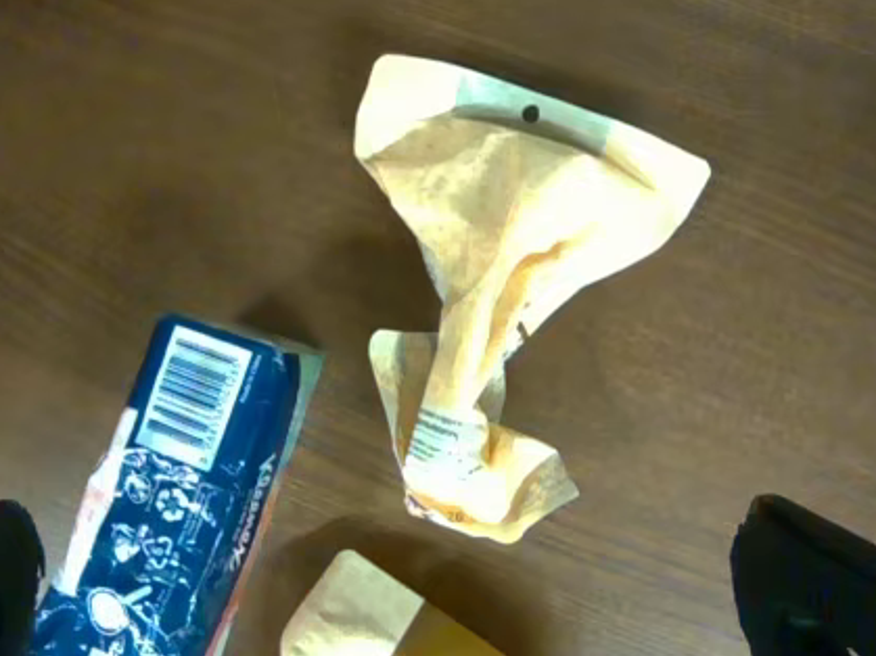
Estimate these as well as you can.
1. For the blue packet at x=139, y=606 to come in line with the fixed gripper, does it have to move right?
yes
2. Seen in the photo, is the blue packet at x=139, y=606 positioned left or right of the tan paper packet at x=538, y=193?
left
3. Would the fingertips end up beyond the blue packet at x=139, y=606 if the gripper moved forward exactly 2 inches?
no
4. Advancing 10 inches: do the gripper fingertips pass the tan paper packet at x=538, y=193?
yes
